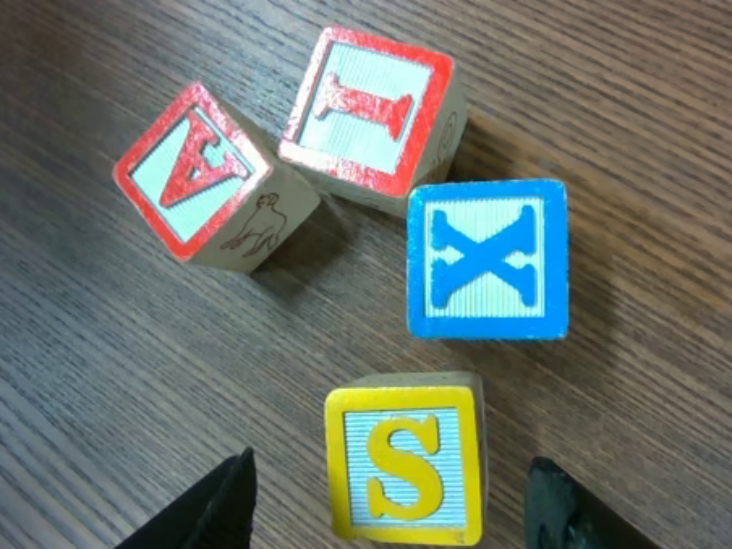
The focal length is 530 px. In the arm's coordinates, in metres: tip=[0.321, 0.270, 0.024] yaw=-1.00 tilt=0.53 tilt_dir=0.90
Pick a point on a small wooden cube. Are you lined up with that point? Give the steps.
Small wooden cube: at (407, 470)
Spot straight below the gripper: (395, 474)
Offset right in the image ≈ 0.003 m
Offset up in the image ≈ 0.001 m
Image right, in the arm's axes = (cos(yaw), sin(yaw)) = (cos(-1.00), sin(-1.00)) = (0.540, -0.841)
Image up, in the arm's axes = (-sin(yaw), cos(yaw)) = (0.841, 0.540)
Move = offset right × image right + offset up × image up = 0.003 × (0.540, -0.841) + 0.001 × (0.841, 0.540) = (0.002, -0.002) m
Target = tip + move = (0.321, 0.270) + (0.002, -0.002) = (0.323, 0.268) m
Distance to move = √(0.002² + (-0.002)²) = 0.003 m
Lined up (within 0.02 m)? 0.003 < 0.02, so yes
